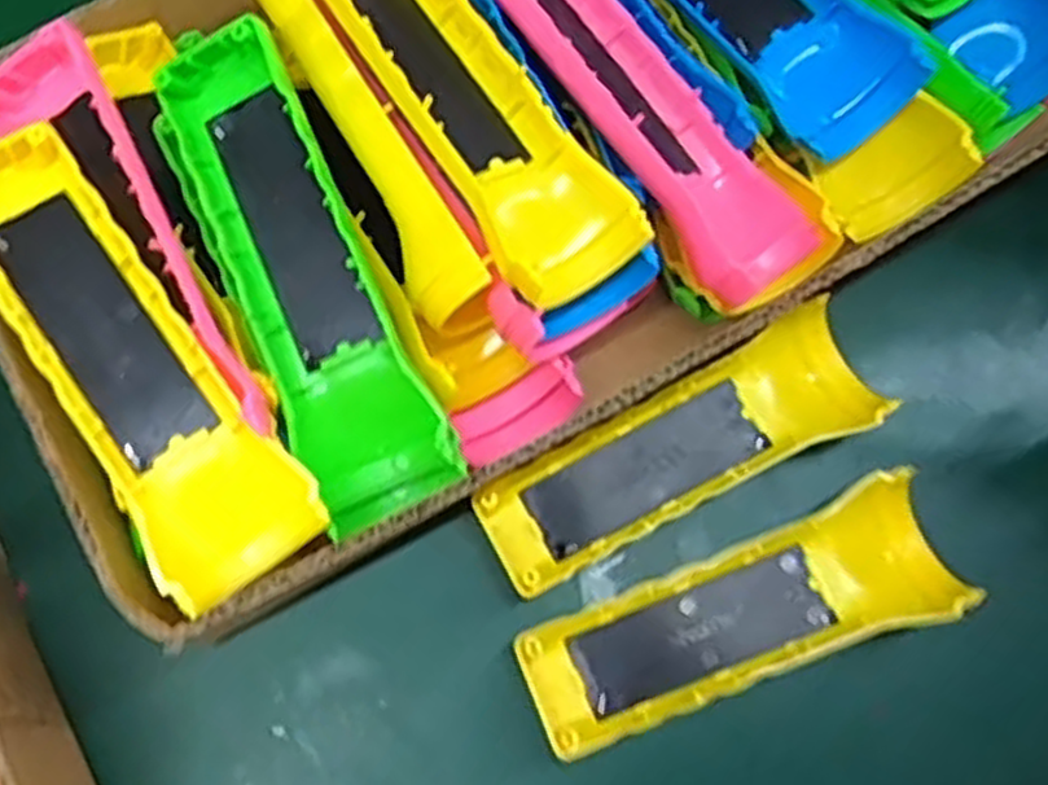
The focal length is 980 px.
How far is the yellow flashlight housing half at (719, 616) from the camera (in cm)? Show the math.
Opposite edges: (529, 696), (930, 541)
Physical span: about 15.1 cm
Span in pixels = sqrt((930 - 529)^2 + (696 - 541)^2) = 430 px
Distance = focal length * physical span / span in pixels = 980 * 15.1 / 430 = 34.4 cm
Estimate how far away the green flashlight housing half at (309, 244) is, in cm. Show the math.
Opposite edges: (184, 37), (404, 509)
Physical span: about 16.7 cm
Span in pixels = sqrt((404 - 184)^2 + (509 - 37)^2) = 521 px
Distance = focal length * physical span / span in pixels = 980 * 16.7 / 521 = 31.4 cm
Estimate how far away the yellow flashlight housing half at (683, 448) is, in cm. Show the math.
Opposite edges: (489, 543), (846, 362)
Physical span: about 14.9 cm
Span in pixels = sqrt((846 - 489)^2 + (543 - 362)^2) = 400 px
Distance = focal length * physical span / span in pixels = 980 * 14.9 / 400 = 36.5 cm
